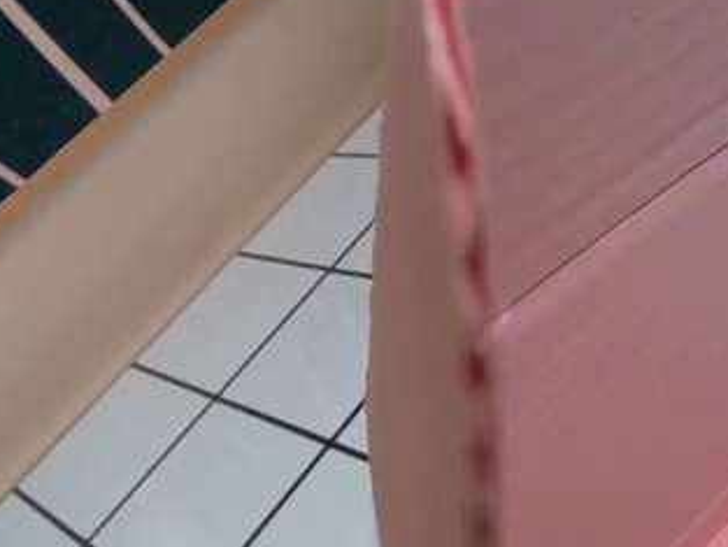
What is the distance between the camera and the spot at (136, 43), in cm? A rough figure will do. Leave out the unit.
59
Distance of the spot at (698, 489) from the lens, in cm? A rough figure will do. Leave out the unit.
18
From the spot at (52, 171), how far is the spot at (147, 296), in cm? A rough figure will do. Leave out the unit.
10
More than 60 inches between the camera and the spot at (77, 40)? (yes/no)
no
